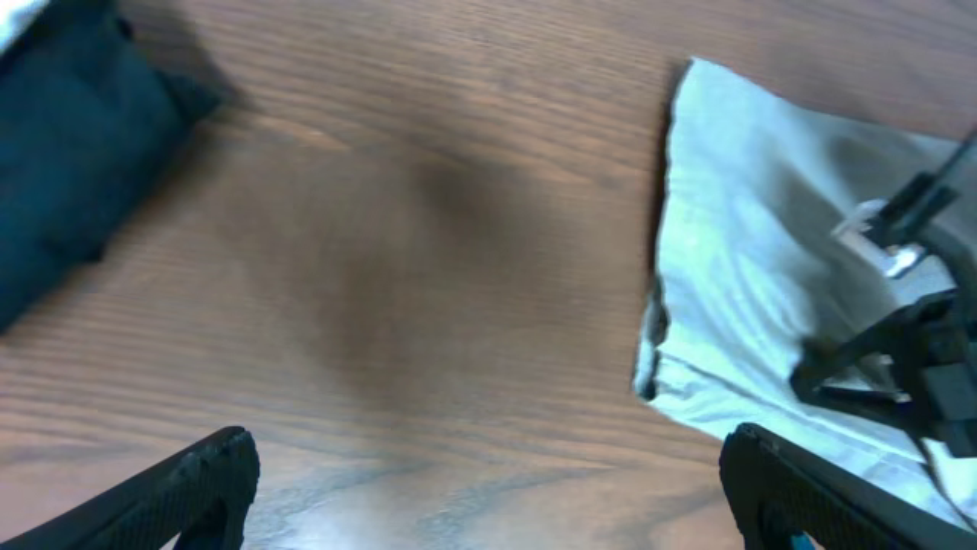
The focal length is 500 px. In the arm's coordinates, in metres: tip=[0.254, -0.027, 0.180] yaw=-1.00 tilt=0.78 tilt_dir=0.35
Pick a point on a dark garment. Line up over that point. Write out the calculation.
Dark garment: pixel (99, 115)
Where the gripper would land: (414, 437)
Offset right in the picture ≈ -0.143 m
Offset up in the picture ≈ 0.127 m
Picture right, in the arm's axes = (cos(yaw), sin(yaw)) = (cos(-1.00), sin(-1.00)) = (0.540, -0.841)
Picture up, in the arm's axes = (-sin(yaw), cos(yaw)) = (0.841, 0.540)
Move = offset right × picture right + offset up × picture up = -0.143 × (0.540, -0.841) + 0.127 × (0.841, 0.540) = (0.030, 0.189) m
New position = tip + move = (0.254, -0.027) + (0.030, 0.189) = (0.284, 0.162) m
Length of the move = √(0.030² + 0.189²) = 0.191 m
Lined up already (within 0.02 m)? 0.191 ≥ 0.02, so no
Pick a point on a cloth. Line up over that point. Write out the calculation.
Cloth: pixel (779, 165)
Where the gripper would land: (414, 437)
Offset right in the picture ≈ 0.263 m
Offset up in the picture ≈ 0.197 m
Picture right, in the arm's axes = (cos(yaw), sin(yaw)) = (cos(-1.00), sin(-1.00)) = (0.540, -0.841)
Picture up, in the arm's axes = (-sin(yaw), cos(yaw)) = (0.841, 0.540)
Move = offset right × picture right + offset up × picture up = 0.263 × (0.540, -0.841) + 0.197 × (0.841, 0.540) = (0.308, -0.115) m
New position = tip + move = (0.254, -0.027) + (0.308, -0.115) = (0.562, -0.142) m
Length of the move = √(0.308² + (-0.115)²) = 0.329 m
Lined up already (within 0.02 m)? 0.329 ≥ 0.02, so no
